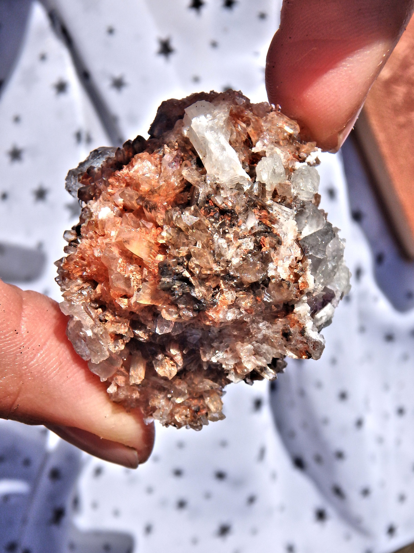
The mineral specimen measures 4 centimeters across.
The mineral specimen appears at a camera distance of 11 centimeters.
